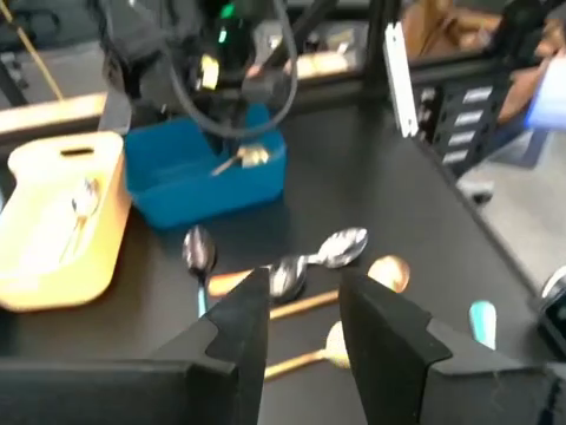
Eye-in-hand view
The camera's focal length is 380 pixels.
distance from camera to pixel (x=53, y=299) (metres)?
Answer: The camera is 0.370 metres from pixel (x=53, y=299).
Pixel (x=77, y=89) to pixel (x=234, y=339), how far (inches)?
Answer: approx 110.4 inches
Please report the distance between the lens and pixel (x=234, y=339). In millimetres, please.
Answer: 64 millimetres, roughly.
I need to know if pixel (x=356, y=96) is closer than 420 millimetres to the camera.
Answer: No.
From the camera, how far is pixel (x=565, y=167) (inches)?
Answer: Somewhere near 63.5 inches.
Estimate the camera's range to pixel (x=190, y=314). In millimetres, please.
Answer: Pixel (x=190, y=314) sits about 373 millimetres away.
